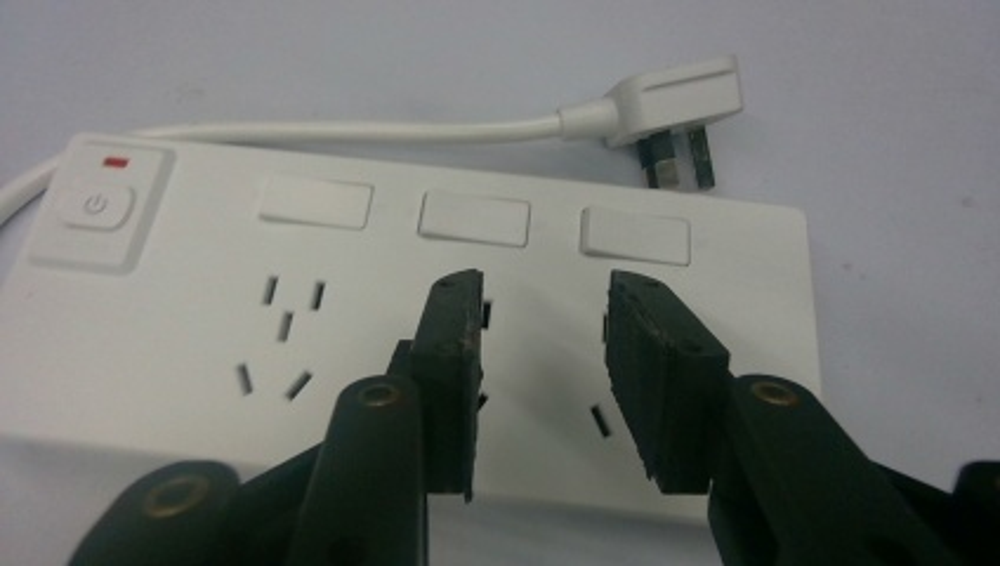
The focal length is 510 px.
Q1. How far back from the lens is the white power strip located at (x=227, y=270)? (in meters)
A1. It's roughly 0.136 meters from the lens.

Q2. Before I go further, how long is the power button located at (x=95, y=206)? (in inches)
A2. That's around 0.8 inches.

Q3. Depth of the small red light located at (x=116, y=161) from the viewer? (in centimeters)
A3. Approximately 14.4 centimeters.

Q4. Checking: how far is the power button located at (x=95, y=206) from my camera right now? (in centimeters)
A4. Approximately 13.9 centimeters.

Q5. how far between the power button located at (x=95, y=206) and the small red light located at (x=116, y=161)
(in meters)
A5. Around 0.014 meters, point to point.

